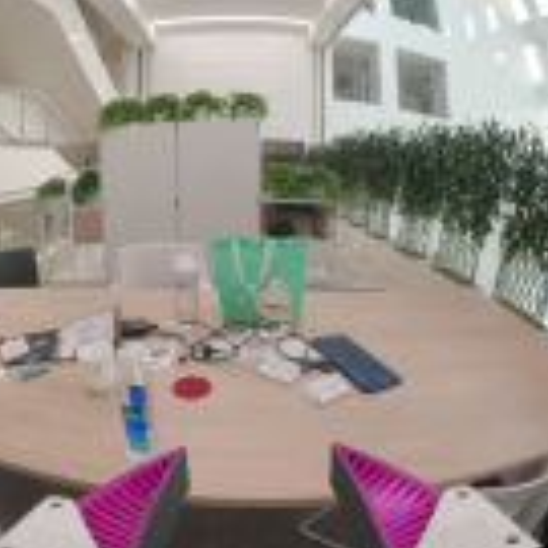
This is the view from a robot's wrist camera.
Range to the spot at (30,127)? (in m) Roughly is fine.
4.54 meters.
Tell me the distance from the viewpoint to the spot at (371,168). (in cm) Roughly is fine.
470 centimeters.
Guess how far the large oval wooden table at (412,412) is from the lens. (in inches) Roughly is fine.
27 inches.
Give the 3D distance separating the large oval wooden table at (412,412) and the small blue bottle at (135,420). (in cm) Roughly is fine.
56 centimeters.
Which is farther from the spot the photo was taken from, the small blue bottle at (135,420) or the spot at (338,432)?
The spot at (338,432).
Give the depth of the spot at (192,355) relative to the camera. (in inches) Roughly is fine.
35 inches.
